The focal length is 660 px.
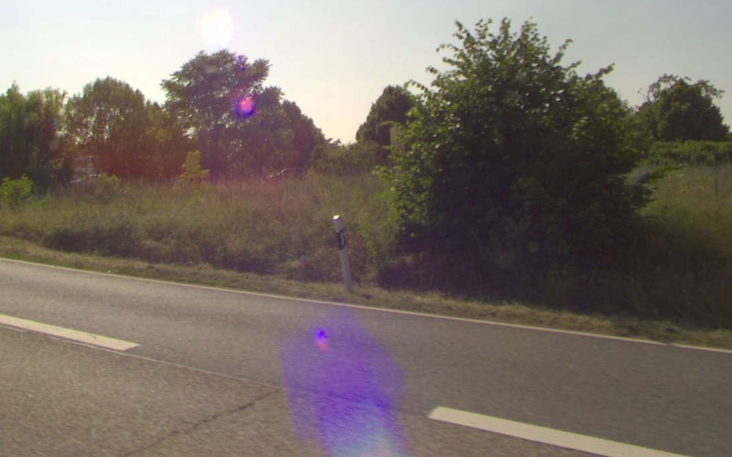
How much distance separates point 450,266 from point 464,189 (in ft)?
4.02

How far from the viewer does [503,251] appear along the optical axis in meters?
9.70

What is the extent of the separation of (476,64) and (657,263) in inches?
151

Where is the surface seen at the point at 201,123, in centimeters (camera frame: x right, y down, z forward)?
(-1187, -719, 4610)

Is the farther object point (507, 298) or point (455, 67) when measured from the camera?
point (455, 67)

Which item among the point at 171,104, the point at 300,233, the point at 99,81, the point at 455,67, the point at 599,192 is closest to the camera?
the point at 599,192

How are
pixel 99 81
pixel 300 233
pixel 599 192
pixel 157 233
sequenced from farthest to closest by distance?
pixel 99 81
pixel 157 233
pixel 300 233
pixel 599 192

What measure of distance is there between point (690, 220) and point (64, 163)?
4117 cm

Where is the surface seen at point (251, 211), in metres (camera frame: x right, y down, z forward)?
(-2.47, -0.35, 14.07)

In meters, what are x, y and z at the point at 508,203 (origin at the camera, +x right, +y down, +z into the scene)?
(2.26, -0.40, 11.08)

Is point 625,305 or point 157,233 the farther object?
point 157,233

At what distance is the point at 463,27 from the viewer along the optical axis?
1153 centimetres

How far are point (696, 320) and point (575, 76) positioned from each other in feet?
16.5

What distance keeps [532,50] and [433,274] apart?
13.6 feet

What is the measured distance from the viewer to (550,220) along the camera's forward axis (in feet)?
32.3

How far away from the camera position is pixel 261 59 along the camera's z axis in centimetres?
4614

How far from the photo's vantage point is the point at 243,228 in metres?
13.6

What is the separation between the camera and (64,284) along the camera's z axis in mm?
9292

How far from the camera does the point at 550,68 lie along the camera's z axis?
1119 cm

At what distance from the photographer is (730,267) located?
9.89 metres

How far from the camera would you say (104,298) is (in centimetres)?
831

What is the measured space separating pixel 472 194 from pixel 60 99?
41370 mm

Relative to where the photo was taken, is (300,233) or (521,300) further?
(300,233)
